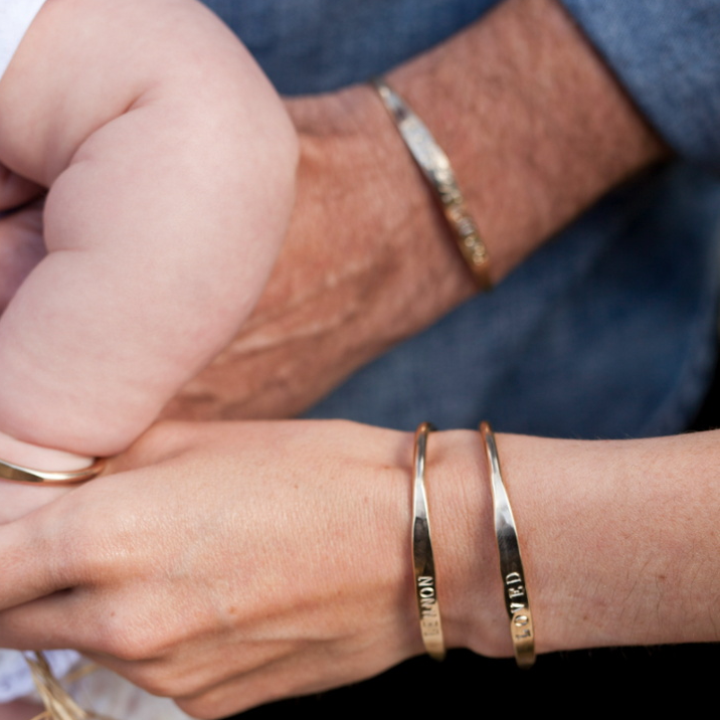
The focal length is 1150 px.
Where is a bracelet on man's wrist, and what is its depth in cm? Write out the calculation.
Location: (439, 181)
Edges: (381, 77), (491, 286)
Size in the image = √((491 - 381)² + (286 - 77)²) = 236 px
True size ≈ 6.5 cm
Depth = focal length · true size / size in the image = 1150 · 6.5 / 236 = 31.7 cm
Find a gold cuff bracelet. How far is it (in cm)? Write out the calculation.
Location: (509, 559)
Edges: (487, 420), (528, 666)
Size in the image = √((528 - 487)² + (666 - 420)²) = 249 px
True size ≈ 5.2 cm
Depth = focal length · true size / size in the image = 1150 · 5.2 / 249 = 24.0 cm
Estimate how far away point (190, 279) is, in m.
0.244
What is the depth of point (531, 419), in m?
0.412
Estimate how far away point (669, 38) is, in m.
0.303
